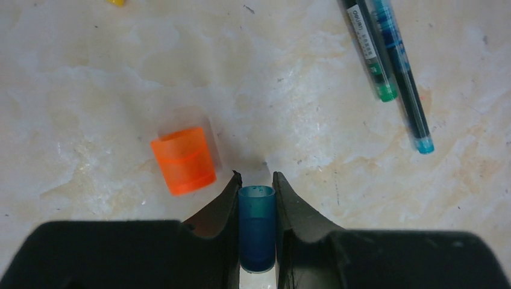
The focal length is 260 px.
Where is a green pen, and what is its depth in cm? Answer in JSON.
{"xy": [371, 42], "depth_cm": 14.3}
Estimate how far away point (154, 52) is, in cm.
12.9
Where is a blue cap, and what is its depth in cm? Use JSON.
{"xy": [425, 144], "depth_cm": 17.0}
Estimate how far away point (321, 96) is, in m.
0.154
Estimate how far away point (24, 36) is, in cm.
11.6
